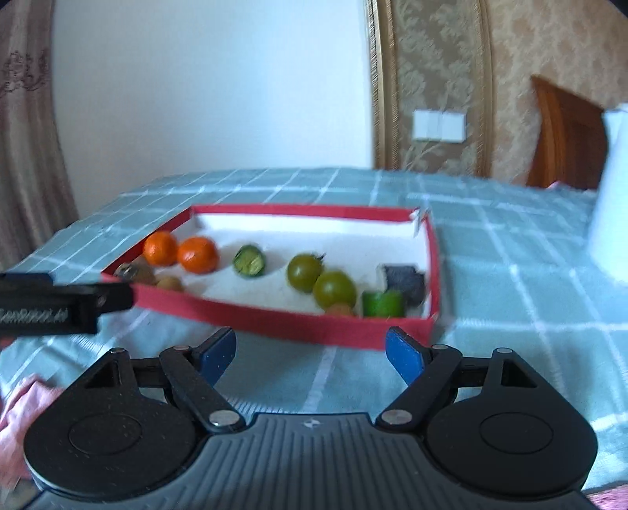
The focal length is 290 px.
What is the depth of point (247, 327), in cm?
21.5
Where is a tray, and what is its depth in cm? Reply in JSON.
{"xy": [356, 239], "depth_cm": 33.8}
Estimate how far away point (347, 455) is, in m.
0.046
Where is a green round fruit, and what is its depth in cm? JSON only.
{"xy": [334, 287], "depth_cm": 22.1}
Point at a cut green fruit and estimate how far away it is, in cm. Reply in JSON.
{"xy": [389, 303], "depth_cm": 18.8}
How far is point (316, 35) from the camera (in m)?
0.711
